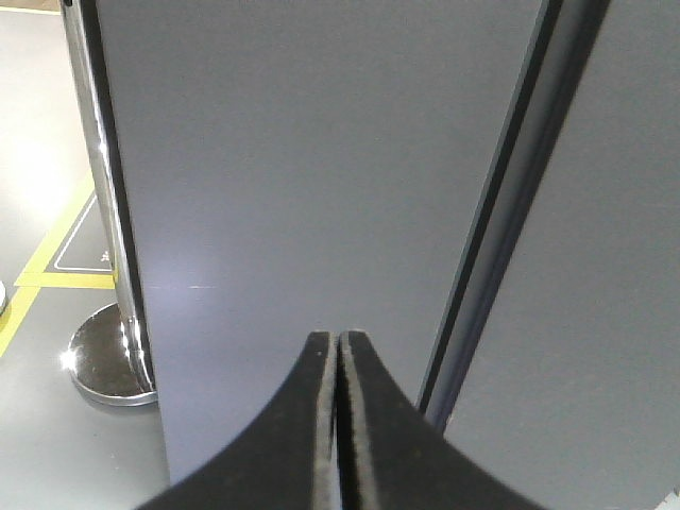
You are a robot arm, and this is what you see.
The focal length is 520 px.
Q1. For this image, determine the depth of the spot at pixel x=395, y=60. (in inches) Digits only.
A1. 17.8

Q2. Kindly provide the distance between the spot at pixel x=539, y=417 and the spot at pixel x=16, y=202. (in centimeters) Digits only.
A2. 159.8

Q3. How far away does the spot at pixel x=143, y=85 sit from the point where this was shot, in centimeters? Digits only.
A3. 45.1

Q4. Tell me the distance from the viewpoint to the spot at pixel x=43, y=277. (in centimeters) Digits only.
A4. 134.6

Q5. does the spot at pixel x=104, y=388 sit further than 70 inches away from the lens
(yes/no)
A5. No

